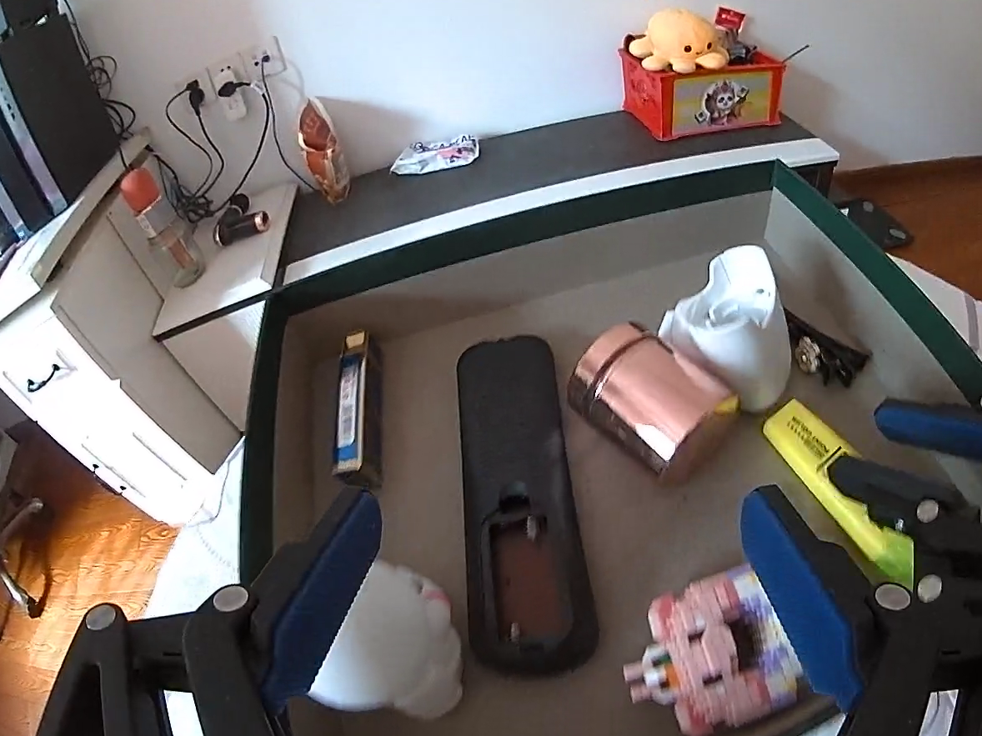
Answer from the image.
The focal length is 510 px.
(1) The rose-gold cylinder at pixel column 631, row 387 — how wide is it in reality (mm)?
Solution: 39
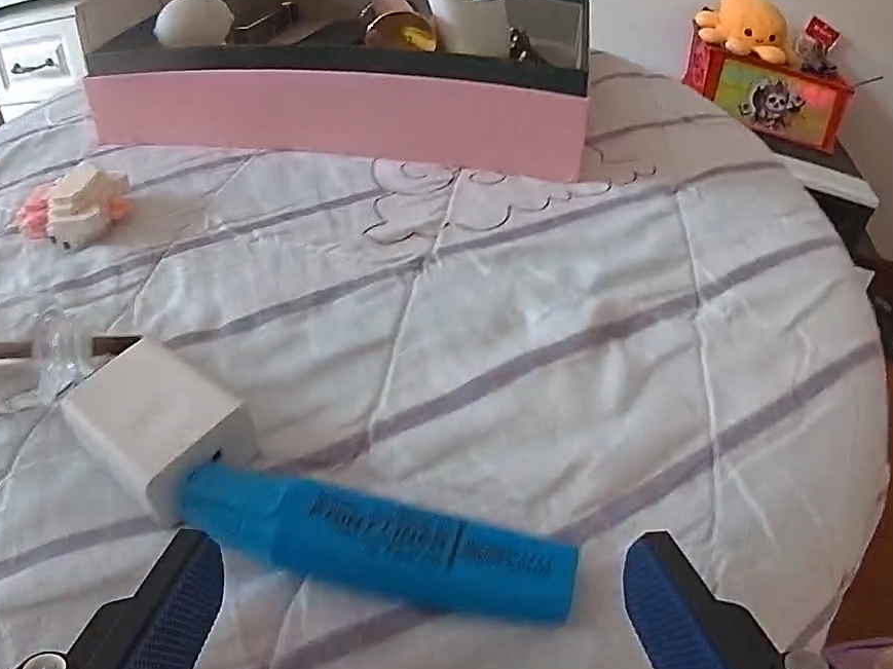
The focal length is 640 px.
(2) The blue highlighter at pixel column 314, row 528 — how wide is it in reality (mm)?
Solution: 23
